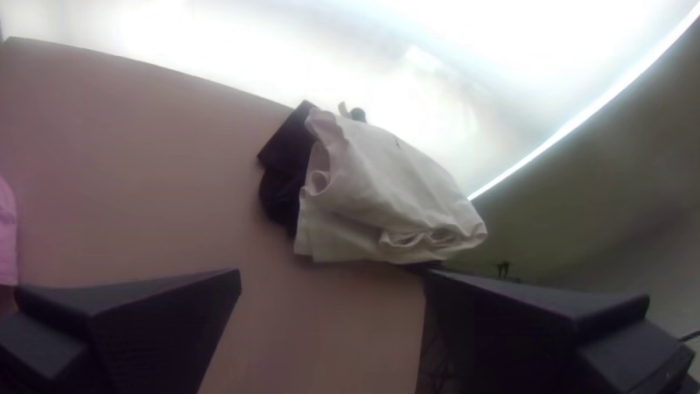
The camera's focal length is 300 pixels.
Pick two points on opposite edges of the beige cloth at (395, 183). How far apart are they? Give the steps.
Actual size ≈ 19.7 cm
Opposite edges: (388, 261), (399, 139)
Size in pixels = √((399 − 388)² + (261 − 139)²) = 122 px
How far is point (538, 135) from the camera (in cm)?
61.9
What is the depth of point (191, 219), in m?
0.391
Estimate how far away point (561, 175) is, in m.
0.687
